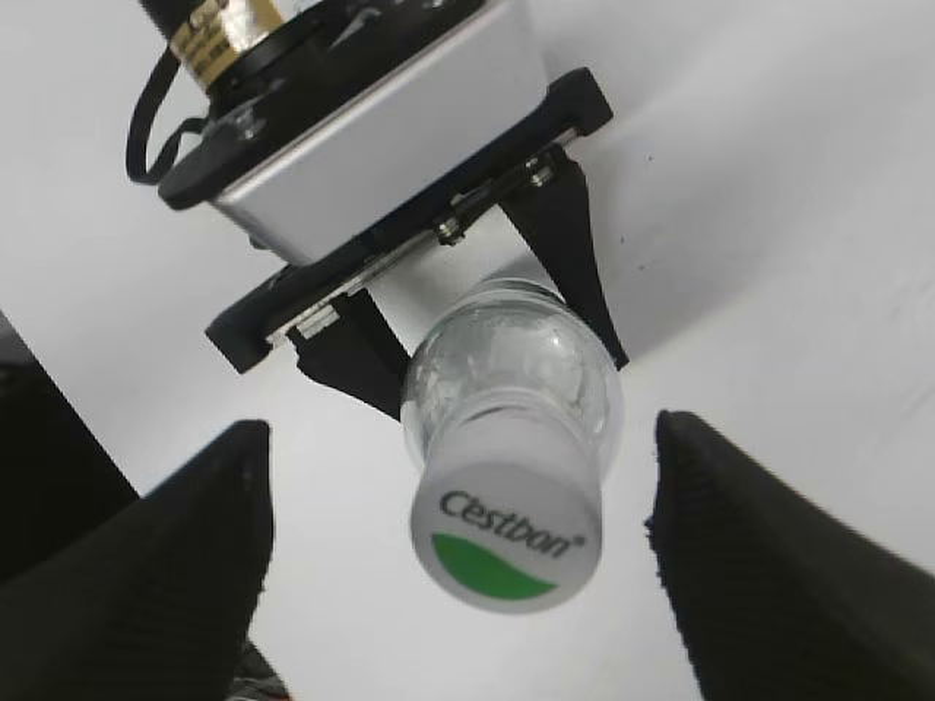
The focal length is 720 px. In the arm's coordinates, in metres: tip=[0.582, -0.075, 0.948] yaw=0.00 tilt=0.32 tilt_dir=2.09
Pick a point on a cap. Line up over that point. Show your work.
Cap: pixel (503, 548)
Going straight down, the gripper lands at: (464, 473)
Error right in the image ~ 0.007 m
Error up in the image ~ -0.009 m
Image right, in the arm's axes = (cos(yaw), sin(yaw)) = (cos(0.00), sin(0.00)) = (1.000, 0.000)
Image up, in the arm's axes = (-sin(yaw), cos(yaw)) = (0.000, 1.000)
Move = error right * image right + error up * image up = 0.007 * (1.000, 0.000) + (-0.009) * (0.000, 1.000) = (0.007, -0.009) m
New position = tip + move = (0.582, -0.075) + (0.007, -0.009) = (0.589, -0.084) m
Distance to move = sqrt(0.007**2 + (-0.009)**2) = 0.011 m
Already lined up (within 0.02 m)? 0.011 < 0.02, so yes
